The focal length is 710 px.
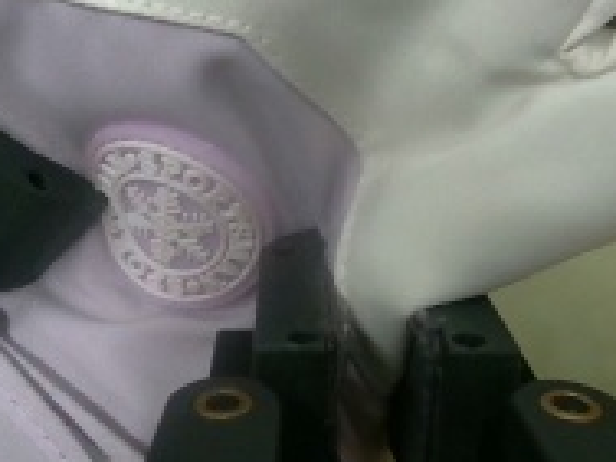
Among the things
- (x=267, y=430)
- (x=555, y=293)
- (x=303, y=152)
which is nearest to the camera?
(x=267, y=430)

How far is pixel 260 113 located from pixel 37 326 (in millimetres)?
40

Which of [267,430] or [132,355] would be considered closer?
[267,430]

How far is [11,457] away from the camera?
0.265ft

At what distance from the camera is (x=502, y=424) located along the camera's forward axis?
0.074 m

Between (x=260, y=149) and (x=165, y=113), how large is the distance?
0.039 feet

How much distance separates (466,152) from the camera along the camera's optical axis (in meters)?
0.080

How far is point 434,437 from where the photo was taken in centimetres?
7.9

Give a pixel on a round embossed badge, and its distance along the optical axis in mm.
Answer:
(175,221), 88 mm

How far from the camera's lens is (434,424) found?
7.8 cm

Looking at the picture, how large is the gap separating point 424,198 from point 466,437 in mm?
27

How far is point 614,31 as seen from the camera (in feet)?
0.233

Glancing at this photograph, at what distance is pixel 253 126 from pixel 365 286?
0.023 m

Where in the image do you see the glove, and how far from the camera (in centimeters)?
(280, 80), 8.0 centimeters

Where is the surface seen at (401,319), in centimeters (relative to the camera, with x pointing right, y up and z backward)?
(1.1, -1.1, -8.7)

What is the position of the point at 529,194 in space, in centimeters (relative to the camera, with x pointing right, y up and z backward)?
(2.4, 0.4, -8.0)

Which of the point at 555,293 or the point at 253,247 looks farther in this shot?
the point at 555,293

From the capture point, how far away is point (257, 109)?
0.270ft

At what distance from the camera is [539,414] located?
7.0 centimetres
